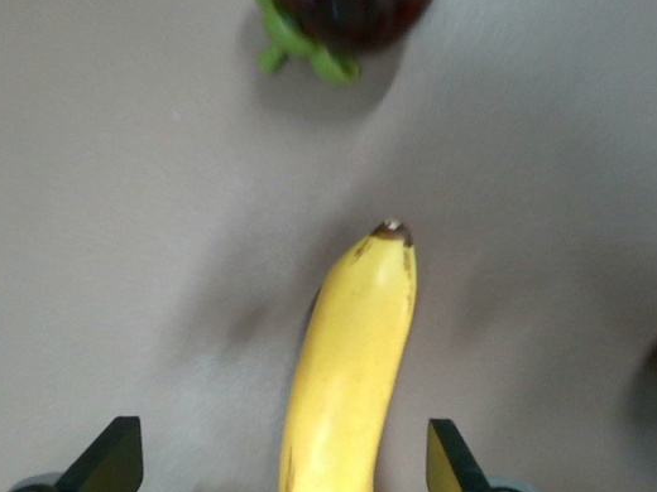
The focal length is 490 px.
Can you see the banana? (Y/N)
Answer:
Y
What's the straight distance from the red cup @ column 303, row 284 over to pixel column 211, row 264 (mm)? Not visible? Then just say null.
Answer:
null
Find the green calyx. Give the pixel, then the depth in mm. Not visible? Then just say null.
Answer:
column 291, row 35, 169 mm
